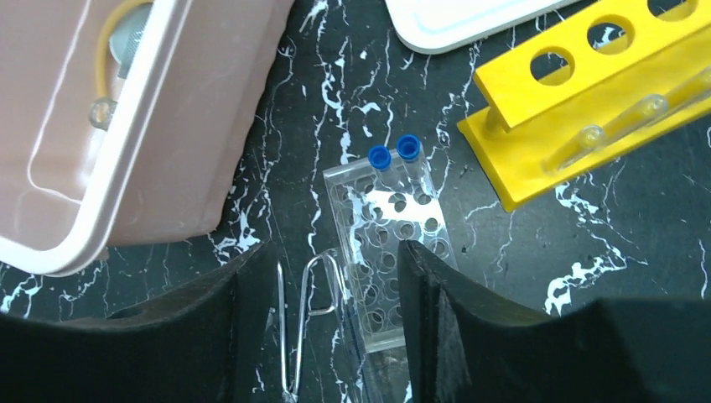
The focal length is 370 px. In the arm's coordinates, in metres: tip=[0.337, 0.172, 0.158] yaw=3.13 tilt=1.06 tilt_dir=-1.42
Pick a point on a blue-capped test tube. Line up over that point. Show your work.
Blue-capped test tube: at (388, 180)
Spot straight below the gripper: (389, 254)
Error right in the image: about 0.001 m
Error up in the image: about 0.059 m
Image right, in the arm's axes = (cos(yaw), sin(yaw)) = (cos(3.13), sin(3.13)) = (-1.000, 0.012)
Image up, in the arm's axes = (-sin(yaw), cos(yaw)) = (-0.012, -1.000)
Move = error right * image right + error up * image up = 0.001 * (-1.000, 0.012) + 0.059 * (-0.012, -1.000) = (-0.002, -0.059) m
Target = tip + move = (0.337, 0.172) + (-0.002, -0.059) = (0.335, 0.113) m
Length of the move = sqrt((-0.002)^2 + (-0.059)^2) = 0.059 m
Lined up before the move (within 0.02 m)? 0.059 >= 0.02, so no
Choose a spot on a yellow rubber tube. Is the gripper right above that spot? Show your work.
Yellow rubber tube: at (105, 34)
Spot straight below the gripper: (389, 254)
Error right in the image: about -0.258 m
Error up in the image: about 0.206 m
Image right, in the arm's axes = (cos(yaw), sin(yaw)) = (cos(3.13), sin(3.13)) = (-1.000, 0.012)
Image up, in the arm's axes = (-sin(yaw), cos(yaw)) = (-0.012, -1.000)
Move = error right * image right + error up * image up = -0.258 * (-1.000, 0.012) + 0.206 * (-0.012, -1.000) = (0.256, -0.209) m
Target = tip + move = (0.337, 0.172) + (0.256, -0.209) = (0.593, -0.037) m
Length of the move = sqrt(0.256^2 + (-0.209)^2) = 0.330 m
Lined up (within 0.02 m)? 0.330 >= 0.02, so no
